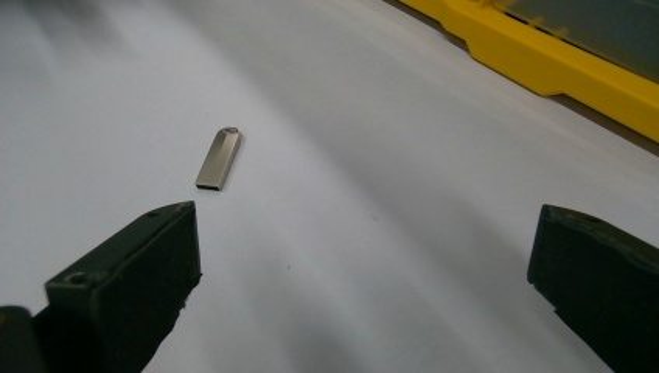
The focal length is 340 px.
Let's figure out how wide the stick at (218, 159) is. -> Just about 14mm.
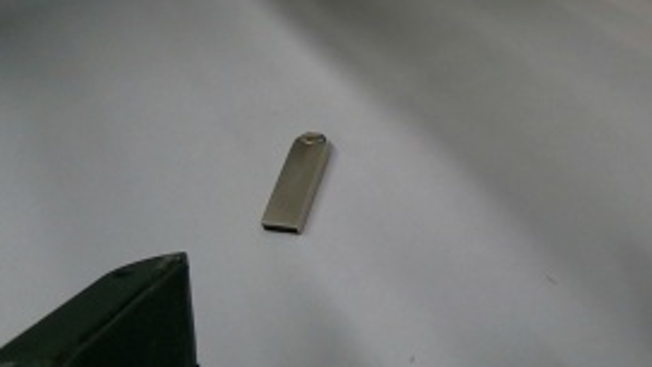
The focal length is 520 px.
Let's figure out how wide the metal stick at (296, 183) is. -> Just about 14mm.
